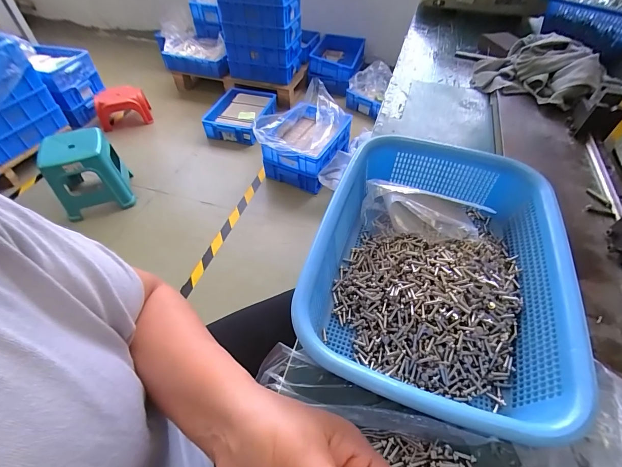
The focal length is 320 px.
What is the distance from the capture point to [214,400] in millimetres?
226

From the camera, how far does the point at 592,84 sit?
1.639 feet

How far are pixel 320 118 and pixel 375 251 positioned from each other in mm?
1341

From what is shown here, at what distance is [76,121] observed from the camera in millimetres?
1943

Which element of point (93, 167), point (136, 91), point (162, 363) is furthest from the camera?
point (136, 91)

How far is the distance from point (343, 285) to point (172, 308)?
182mm

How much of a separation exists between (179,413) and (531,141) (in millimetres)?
559

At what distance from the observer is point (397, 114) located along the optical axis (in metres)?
0.557

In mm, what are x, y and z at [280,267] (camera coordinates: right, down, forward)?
(-118, 132, 1219)

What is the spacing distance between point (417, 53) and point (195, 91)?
6.836ft

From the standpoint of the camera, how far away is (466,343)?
265 millimetres

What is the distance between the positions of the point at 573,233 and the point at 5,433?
1.642ft

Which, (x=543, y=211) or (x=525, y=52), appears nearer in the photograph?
(x=543, y=211)

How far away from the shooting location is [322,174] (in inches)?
55.44

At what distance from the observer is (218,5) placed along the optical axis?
2169mm

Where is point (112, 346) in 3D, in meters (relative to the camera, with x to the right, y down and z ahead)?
(-0.167, 0.095, 0.263)

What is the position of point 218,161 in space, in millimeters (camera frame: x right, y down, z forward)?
(-551, -427, 1880)

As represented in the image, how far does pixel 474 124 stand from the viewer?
539 millimetres

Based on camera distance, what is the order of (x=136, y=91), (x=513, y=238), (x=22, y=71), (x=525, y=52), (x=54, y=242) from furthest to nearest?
1. (x=136, y=91)
2. (x=22, y=71)
3. (x=525, y=52)
4. (x=513, y=238)
5. (x=54, y=242)

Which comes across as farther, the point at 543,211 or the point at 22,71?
the point at 22,71

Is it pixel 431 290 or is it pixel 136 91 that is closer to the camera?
pixel 431 290

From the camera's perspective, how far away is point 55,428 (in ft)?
0.582

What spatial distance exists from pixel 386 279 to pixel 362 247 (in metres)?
0.061
